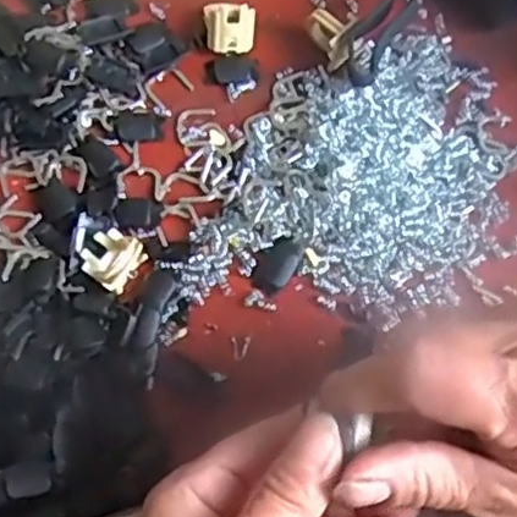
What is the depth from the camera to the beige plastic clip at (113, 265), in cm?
30.8
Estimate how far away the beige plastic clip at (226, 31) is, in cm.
34.2
